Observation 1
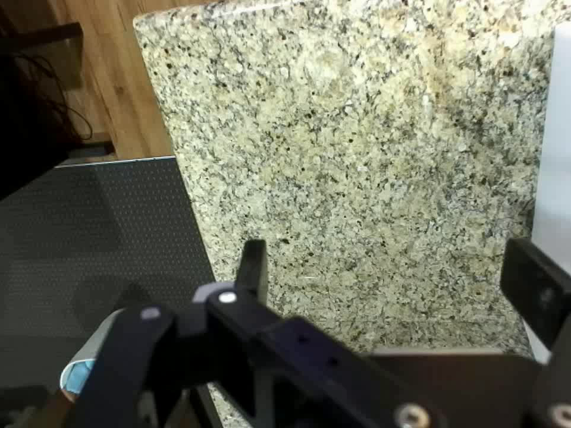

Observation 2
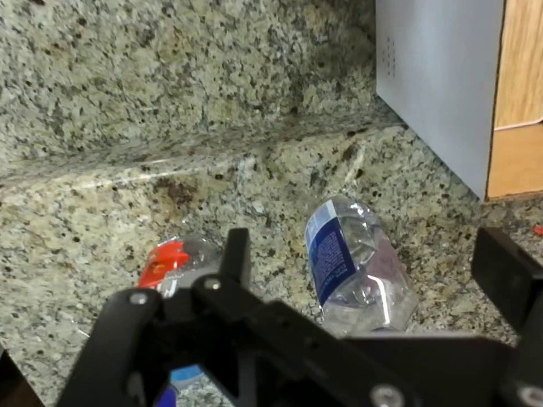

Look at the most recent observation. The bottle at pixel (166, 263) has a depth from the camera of 14 in.
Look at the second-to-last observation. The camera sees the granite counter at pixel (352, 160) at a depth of 22 in.
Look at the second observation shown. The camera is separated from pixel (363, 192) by 16 in.
